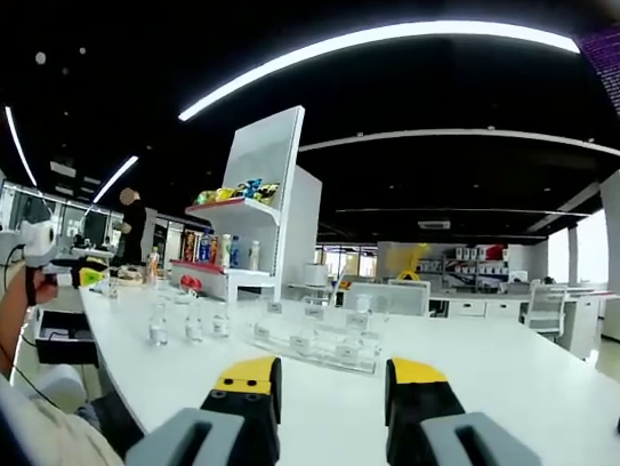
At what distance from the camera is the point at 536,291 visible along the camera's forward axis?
152.7 cm

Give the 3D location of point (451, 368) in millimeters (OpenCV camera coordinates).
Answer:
(306, 299, 402)

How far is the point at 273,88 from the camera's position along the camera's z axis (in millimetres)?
2469

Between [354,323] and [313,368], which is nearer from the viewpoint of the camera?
[313,368]

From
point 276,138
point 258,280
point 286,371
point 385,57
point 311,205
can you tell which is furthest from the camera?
point 311,205

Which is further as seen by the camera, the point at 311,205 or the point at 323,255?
the point at 323,255

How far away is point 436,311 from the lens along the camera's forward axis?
7.504 feet

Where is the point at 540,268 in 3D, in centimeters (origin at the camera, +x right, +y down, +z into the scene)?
(520.4, 75.9, 354.4)

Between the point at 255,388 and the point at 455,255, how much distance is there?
6048 millimetres

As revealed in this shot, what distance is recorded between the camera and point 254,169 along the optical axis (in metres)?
1.674

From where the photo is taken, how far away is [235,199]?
1.233m

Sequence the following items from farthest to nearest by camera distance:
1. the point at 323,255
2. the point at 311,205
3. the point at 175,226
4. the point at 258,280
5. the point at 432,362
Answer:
the point at 175,226 → the point at 323,255 → the point at 311,205 → the point at 258,280 → the point at 432,362

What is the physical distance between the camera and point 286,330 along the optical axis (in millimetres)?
534

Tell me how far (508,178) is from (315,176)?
3572 millimetres

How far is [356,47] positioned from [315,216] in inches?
115.97

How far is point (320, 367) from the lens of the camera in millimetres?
445

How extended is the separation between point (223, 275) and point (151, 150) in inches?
151.07

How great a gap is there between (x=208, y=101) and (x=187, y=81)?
1.715 ft

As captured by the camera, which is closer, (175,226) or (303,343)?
(303,343)

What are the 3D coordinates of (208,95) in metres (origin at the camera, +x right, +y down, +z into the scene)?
(-1.089, -1.426, 2.052)

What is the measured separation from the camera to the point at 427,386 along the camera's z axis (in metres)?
0.070

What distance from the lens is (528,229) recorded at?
4.107 meters

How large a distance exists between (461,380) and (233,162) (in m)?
1.989
